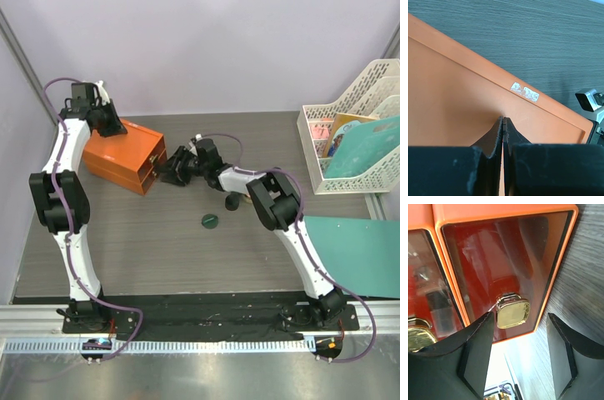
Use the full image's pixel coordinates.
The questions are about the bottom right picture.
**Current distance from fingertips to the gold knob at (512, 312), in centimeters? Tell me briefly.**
The separation between the fingertips and the gold knob at (512, 312) measures 1.0 cm.

